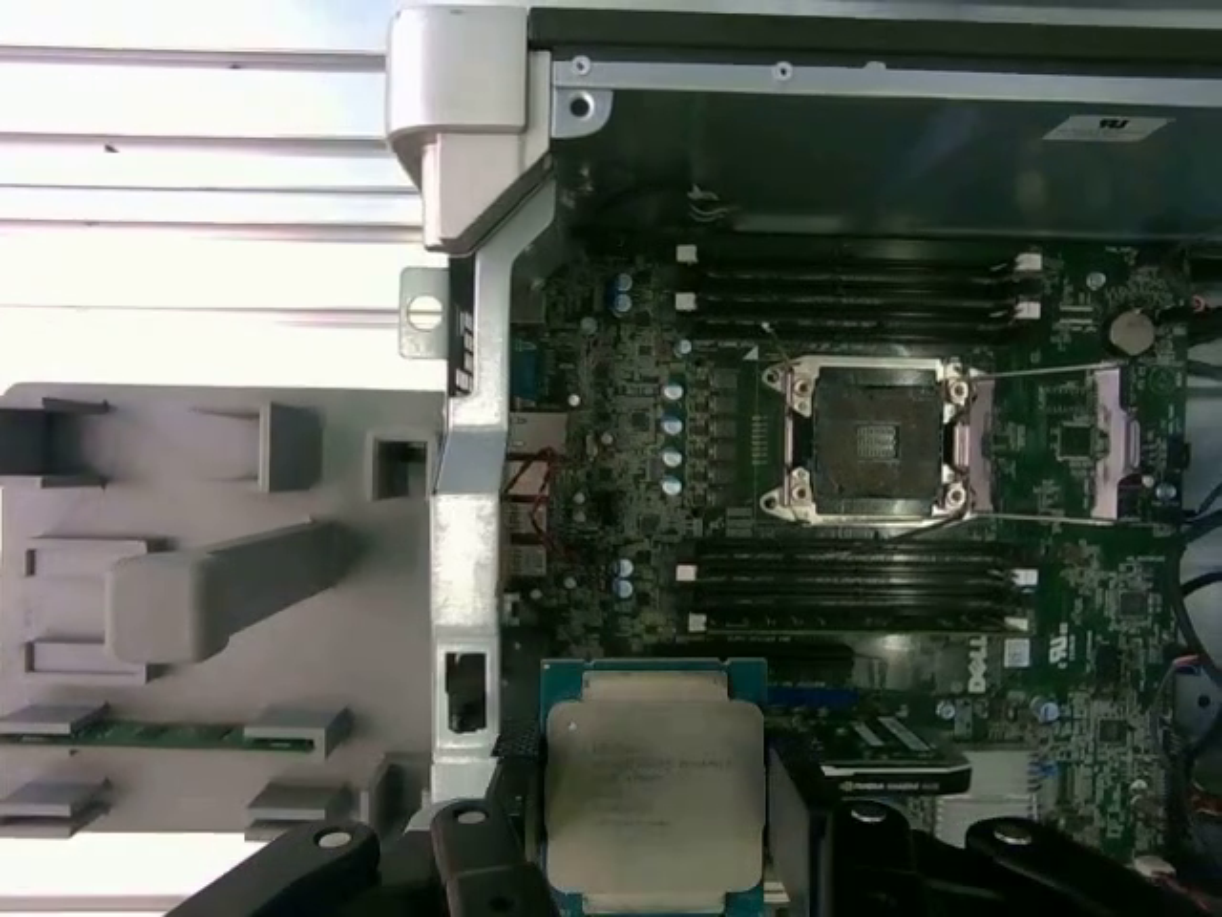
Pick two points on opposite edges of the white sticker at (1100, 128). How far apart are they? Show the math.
Real size ~ 3.0 cm
Edge pixels: (1054, 128), (1158, 128)
Apparent size = 1158 - 1054 = 104 px
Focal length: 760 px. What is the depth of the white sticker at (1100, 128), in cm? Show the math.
Depth = focal length * real size / apparent size = 760 * 3.0 / 104 = 21.9 cm
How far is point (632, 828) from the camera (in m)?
0.14
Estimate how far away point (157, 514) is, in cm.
34.3
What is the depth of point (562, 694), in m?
0.14
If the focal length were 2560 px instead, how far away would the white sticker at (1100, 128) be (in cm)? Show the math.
Depth = focal length * real size / apparent size = 2560 * 3.0 / 104 = 73.8 cm
